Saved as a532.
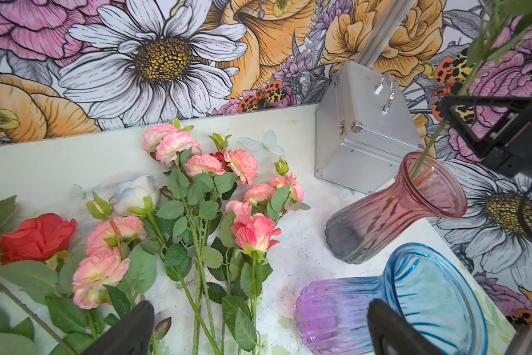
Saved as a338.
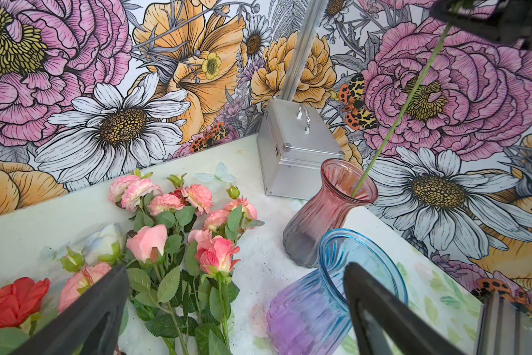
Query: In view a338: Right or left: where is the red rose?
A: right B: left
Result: B
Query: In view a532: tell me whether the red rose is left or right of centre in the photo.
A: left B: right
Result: A
